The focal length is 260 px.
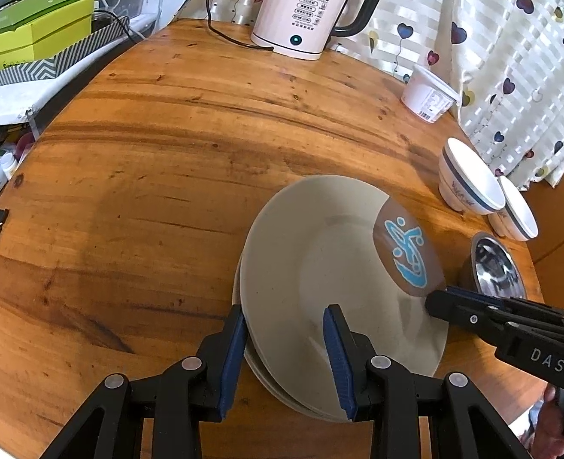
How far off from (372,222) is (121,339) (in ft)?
0.576

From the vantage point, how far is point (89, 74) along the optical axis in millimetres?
303

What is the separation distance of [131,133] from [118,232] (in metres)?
0.107

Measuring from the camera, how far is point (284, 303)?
124 millimetres

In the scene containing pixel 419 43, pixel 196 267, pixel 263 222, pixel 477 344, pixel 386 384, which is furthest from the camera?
pixel 419 43

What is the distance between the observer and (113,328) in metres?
0.122

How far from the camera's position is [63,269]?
12.7cm

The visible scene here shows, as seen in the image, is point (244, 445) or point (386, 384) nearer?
point (386, 384)

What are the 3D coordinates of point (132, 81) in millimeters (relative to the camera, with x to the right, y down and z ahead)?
(-182, -184, 247)

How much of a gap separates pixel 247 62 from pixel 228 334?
1.262 ft

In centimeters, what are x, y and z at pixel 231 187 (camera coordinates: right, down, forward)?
(-3.9, -3.3, 20.1)

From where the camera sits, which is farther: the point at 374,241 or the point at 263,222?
the point at 374,241

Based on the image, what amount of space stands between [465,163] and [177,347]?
383 mm

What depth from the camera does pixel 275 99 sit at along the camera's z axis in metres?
0.295

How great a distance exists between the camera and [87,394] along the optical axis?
3.75 inches

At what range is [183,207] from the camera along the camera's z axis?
17.9cm

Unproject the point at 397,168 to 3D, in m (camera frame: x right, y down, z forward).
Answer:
(0.141, -0.076, 0.295)

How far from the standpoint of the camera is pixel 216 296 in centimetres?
15.3

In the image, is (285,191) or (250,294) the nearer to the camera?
(250,294)

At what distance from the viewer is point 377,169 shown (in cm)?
27.8

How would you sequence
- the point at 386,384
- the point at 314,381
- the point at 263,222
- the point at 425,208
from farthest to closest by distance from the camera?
the point at 425,208, the point at 263,222, the point at 314,381, the point at 386,384

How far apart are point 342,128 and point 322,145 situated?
59 millimetres

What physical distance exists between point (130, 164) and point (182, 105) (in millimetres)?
98
